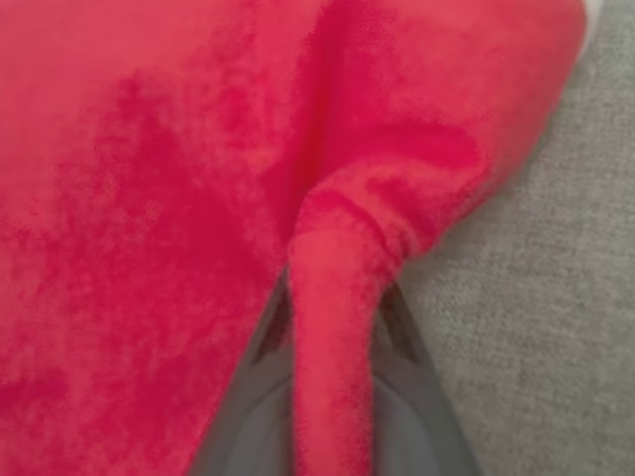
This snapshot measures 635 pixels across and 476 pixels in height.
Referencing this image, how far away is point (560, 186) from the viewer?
0.359 ft

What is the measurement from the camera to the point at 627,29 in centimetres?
12.3

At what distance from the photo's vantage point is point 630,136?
11.0cm

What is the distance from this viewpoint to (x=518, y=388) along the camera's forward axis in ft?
0.31

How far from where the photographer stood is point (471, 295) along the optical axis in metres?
0.10

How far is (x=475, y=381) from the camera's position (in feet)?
0.32

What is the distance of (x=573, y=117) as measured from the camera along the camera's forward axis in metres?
0.12

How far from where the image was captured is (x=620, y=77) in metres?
0.12
